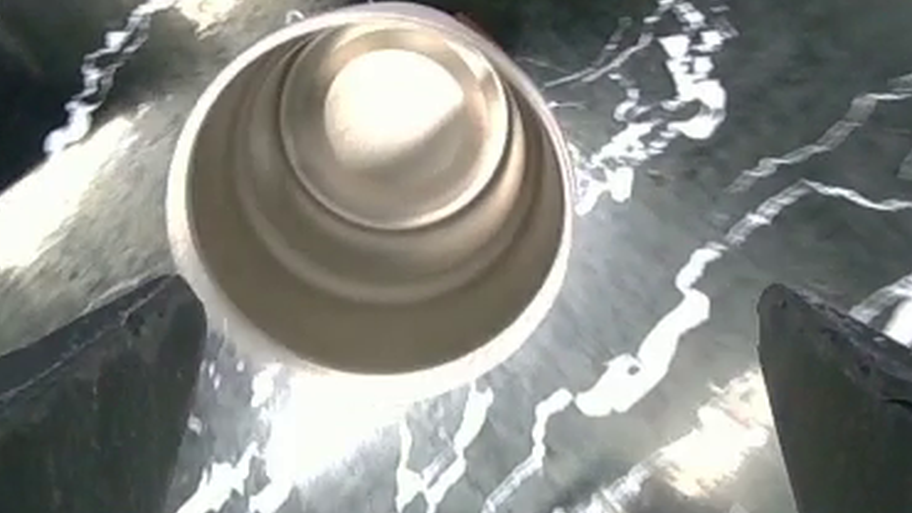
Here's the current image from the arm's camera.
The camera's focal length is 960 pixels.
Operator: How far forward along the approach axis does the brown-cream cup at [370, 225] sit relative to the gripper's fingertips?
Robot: approx. 0.07 m
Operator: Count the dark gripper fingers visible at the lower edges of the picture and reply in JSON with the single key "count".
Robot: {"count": 2}
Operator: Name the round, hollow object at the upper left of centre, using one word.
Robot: Cup
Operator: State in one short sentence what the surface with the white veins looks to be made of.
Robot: It looks like polished dark marble, or something made to resemble it.
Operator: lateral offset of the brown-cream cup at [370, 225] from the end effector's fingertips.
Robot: 0.03 m to the left
